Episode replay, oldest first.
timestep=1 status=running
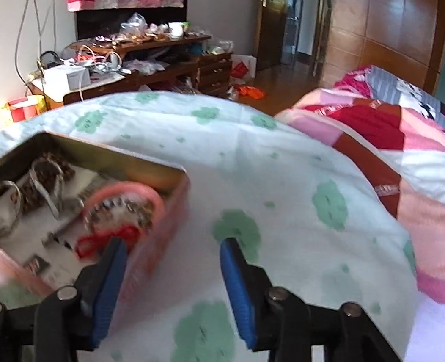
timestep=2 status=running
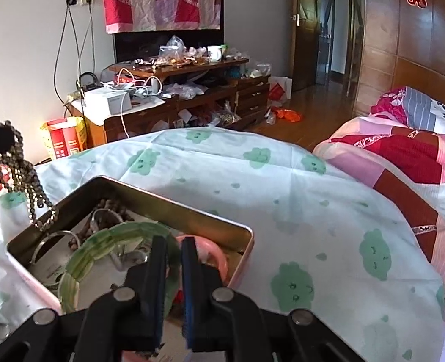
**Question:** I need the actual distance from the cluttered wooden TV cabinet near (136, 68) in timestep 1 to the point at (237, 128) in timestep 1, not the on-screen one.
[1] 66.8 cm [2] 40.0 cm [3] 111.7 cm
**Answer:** [3] 111.7 cm

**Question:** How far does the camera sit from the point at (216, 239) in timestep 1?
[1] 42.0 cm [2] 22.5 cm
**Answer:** [2] 22.5 cm

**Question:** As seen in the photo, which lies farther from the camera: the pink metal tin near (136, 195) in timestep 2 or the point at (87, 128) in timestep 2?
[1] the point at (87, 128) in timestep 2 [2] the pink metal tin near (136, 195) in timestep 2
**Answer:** [1] the point at (87, 128) in timestep 2

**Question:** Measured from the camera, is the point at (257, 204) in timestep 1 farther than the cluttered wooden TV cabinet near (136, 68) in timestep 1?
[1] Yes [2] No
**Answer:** [2] No

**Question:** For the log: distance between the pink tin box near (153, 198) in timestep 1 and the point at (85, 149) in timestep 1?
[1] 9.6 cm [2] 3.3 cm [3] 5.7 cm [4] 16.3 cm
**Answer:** [1] 9.6 cm

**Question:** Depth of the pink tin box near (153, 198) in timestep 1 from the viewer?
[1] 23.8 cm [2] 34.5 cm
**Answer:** [1] 23.8 cm

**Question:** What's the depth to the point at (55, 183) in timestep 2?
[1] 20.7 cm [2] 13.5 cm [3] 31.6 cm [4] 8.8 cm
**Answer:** [3] 31.6 cm

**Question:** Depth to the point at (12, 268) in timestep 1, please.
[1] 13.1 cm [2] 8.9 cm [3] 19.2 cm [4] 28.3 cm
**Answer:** [1] 13.1 cm

